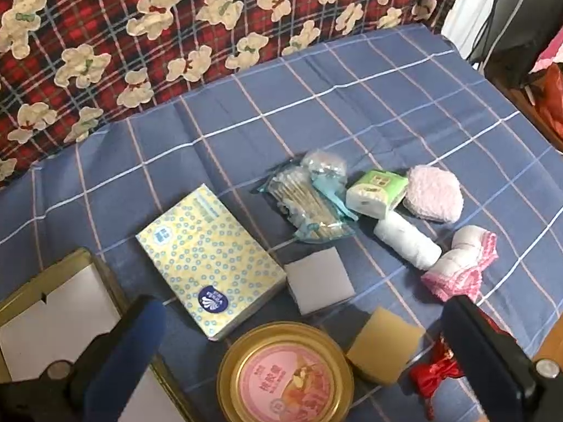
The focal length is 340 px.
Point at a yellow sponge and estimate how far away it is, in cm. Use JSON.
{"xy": [386, 344], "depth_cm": 28.8}
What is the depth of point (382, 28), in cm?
62.1
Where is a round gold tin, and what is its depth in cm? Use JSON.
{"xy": [285, 383], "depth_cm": 25.4}
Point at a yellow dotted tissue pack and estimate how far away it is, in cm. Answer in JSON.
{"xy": [221, 274], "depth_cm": 29.5}
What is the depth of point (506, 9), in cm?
70.0
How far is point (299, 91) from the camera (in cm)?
50.2
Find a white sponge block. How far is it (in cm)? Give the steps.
Pixel: (319, 281)
Edges: (290, 292), (345, 270)
Size in the image = √((345 − 290)² + (292 − 270)²) = 59 px
True size ≈ 6.0 cm
Depth = focal length × true size / size in the image = 340 × 6.0 / 59 = 34.6 cm
